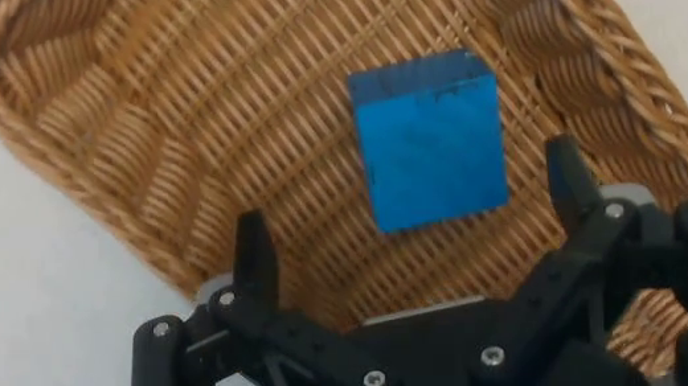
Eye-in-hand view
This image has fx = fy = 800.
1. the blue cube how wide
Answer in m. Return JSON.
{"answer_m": 0.049}
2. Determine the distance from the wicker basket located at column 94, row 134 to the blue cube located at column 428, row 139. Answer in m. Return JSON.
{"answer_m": 0.128}
